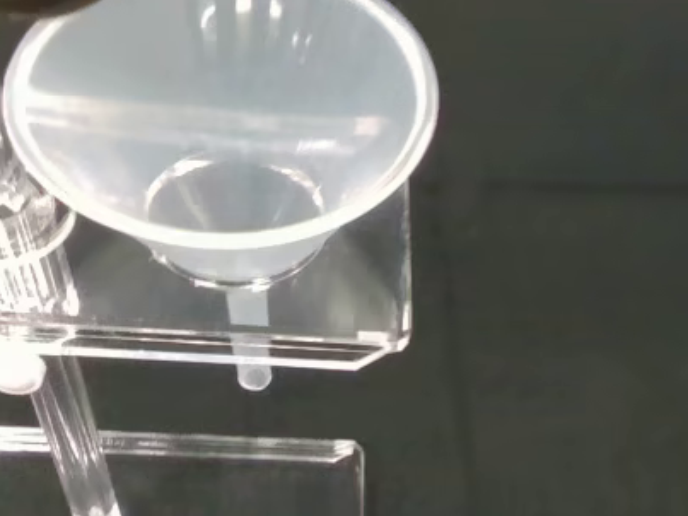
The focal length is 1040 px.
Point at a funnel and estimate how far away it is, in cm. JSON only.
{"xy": [224, 123], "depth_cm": 25.8}
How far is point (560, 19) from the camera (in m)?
0.621
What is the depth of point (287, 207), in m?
0.247
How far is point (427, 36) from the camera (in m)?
0.602
